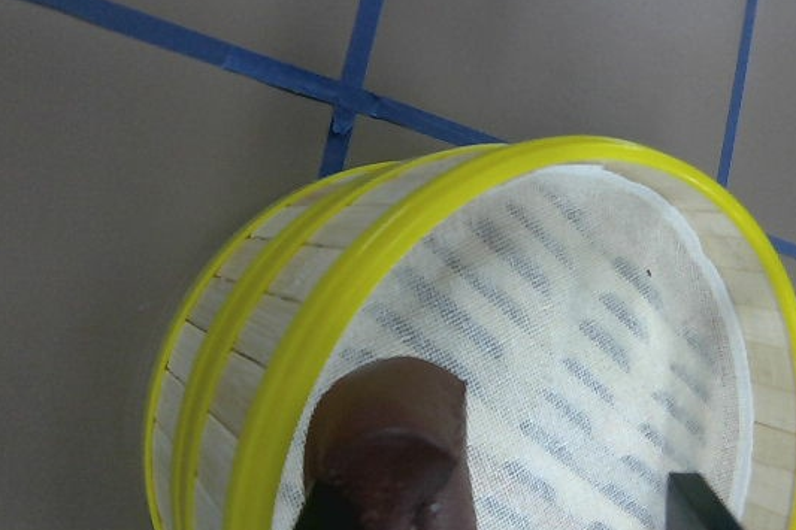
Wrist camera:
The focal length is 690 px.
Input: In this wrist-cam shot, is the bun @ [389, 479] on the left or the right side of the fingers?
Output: left
